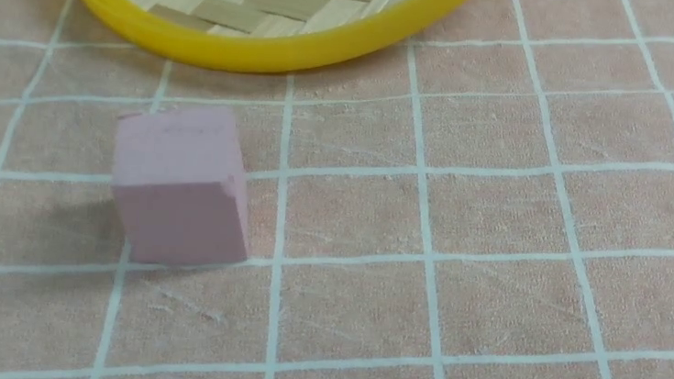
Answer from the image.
To grasp the pink cube, the gripper must open about four centimetres.
Seen from the camera, the pink cube lies at a depth of twenty-four centimetres.
